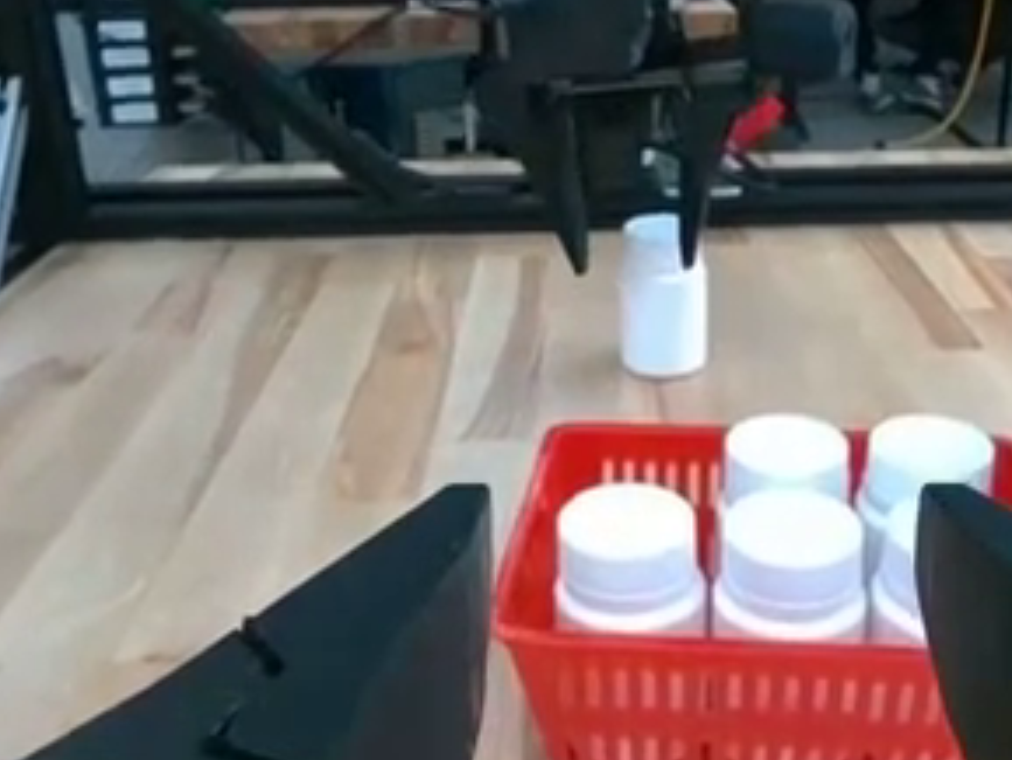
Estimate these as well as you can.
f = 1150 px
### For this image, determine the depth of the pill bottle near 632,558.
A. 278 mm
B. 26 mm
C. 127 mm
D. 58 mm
A. 278 mm

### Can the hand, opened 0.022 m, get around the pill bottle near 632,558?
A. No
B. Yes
A. No

